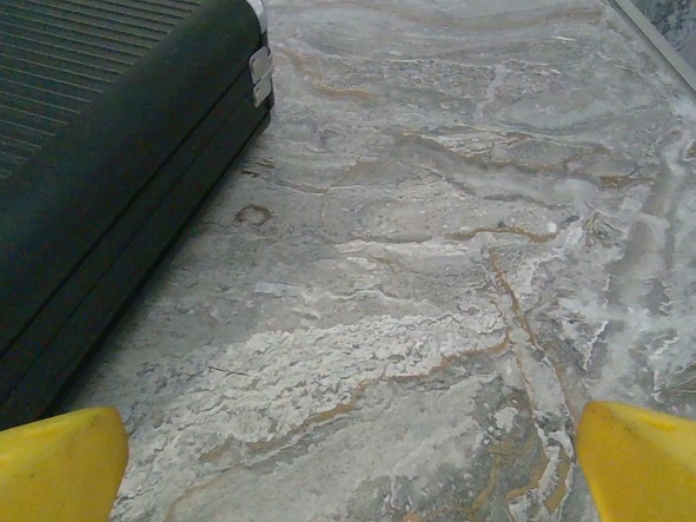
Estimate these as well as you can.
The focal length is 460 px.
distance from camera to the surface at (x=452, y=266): 17.8 centimetres
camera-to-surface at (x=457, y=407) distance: 14.7 centimetres
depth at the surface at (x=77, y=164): 12.0 centimetres
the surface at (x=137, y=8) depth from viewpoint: 15.7 centimetres
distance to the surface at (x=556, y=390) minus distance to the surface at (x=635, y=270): -2.9 centimetres
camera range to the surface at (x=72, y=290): 12.1 centimetres
